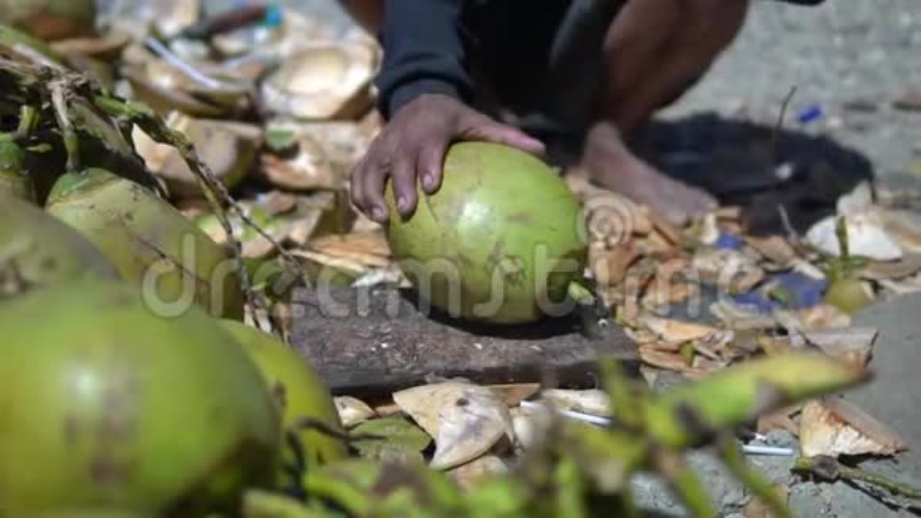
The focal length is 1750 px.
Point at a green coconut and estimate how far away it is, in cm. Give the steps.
Pixel: (493, 237)
Edges: (388, 226), (586, 248)
Span in pixels = sqrt((586 - 388)**2 + (248 - 226)**2) = 199 px
True span ~ 18.5 cm
Depth = focal length * true span / span in pixels = 1750 * 18.5 / 199 = 162.7 cm
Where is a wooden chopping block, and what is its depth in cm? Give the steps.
Pixel: (443, 344)
Edges: (291, 334), (637, 356)
Span in pixels = sqrt((637 - 291)**2 + (356 - 334)**2) = 347 px
True span ~ 33.1 cm
Depth = focal length * true span / span in pixels = 1750 * 33.1 / 347 = 166.9 cm
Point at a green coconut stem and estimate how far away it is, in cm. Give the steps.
Pixel: (202, 178)
Edges: (104, 96), (302, 277)
Span in pixels = sqrt((302 - 104)**2 + (277 - 96)**2) = 268 px
True span ~ 24.3 cm
Depth = focal length * true span / span in pixels = 1750 * 24.3 / 268 = 158.7 cm
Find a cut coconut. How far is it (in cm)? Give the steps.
Pixel: (323, 81)
Edges: (262, 99), (375, 67)
Span in pixels = sqrt((375 - 262)**2 + (99 - 67)**2) = 117 px
True span ~ 16.5 cm
Depth = focal length * true span / span in pixels = 1750 * 16.5 / 117 = 246.8 cm
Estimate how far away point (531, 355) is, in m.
1.66
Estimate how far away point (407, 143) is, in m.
1.68
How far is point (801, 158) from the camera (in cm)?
239.3
